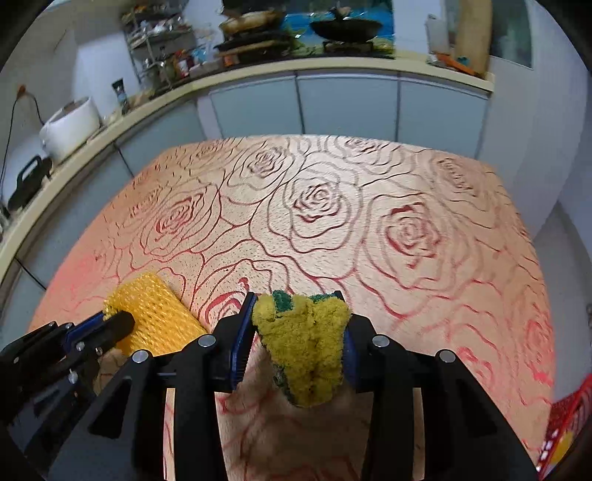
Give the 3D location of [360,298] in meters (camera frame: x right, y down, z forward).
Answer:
(0.047, 0.040, 0.155)

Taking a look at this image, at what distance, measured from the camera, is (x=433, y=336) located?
4.95 inches

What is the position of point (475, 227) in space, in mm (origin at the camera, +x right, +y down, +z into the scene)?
(185, -16, 178)

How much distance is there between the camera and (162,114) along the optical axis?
62.0cm

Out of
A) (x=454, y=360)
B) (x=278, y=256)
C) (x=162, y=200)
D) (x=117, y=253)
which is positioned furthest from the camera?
(x=162, y=200)

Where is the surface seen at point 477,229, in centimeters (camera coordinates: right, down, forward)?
(18.6, -1.3, 17.6)

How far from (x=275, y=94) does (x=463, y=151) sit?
79.0cm

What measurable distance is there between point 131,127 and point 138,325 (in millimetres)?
688

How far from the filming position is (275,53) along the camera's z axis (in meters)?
0.750

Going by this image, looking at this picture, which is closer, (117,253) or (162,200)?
(117,253)

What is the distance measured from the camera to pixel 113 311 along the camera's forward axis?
12.4cm

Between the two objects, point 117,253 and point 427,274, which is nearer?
point 427,274

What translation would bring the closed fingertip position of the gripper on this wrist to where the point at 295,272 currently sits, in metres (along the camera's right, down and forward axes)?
(0.000, -0.014, 0.050)

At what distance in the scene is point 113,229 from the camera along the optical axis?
0.267 m

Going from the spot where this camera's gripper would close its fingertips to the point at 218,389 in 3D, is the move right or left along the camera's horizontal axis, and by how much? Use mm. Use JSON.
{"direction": "left", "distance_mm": 27}

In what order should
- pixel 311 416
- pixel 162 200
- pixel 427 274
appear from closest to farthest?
pixel 311 416 → pixel 427 274 → pixel 162 200

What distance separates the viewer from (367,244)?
0.187 m

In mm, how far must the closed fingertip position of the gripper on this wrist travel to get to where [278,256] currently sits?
69

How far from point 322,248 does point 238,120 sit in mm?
859

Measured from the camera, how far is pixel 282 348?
0.088 m

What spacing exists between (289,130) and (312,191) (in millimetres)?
706

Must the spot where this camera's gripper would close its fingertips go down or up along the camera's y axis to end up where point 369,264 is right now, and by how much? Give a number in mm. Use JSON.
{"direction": "up", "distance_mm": 20}

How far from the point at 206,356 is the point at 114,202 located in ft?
1.385

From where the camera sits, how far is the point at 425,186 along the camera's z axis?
0.227 meters

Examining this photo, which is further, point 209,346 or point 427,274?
point 427,274

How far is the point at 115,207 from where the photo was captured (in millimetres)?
312

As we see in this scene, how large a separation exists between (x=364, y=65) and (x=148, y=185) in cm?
74.5
